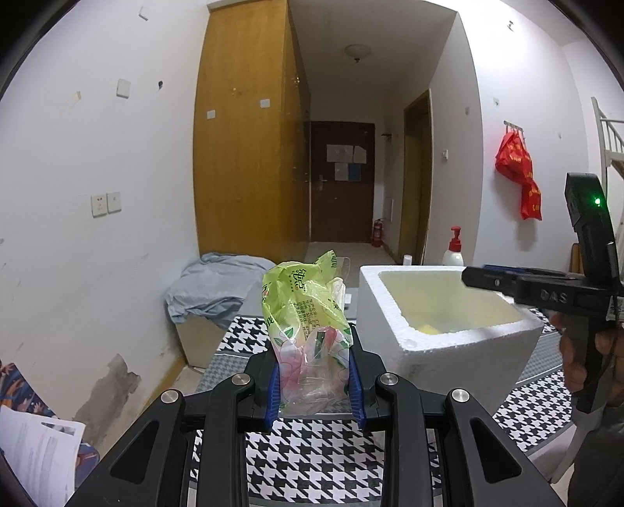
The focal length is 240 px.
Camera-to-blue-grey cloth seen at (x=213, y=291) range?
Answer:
114.6 cm, roughly.
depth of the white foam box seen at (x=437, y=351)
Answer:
15.0 cm, roughly.
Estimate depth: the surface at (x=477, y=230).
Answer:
That's 128.6 cm.
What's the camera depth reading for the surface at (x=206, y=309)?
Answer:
108.2 cm from the camera.
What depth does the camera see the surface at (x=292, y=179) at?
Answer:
Around 187.5 cm.
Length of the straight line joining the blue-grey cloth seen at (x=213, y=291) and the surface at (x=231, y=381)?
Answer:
Roughly 117.5 cm.
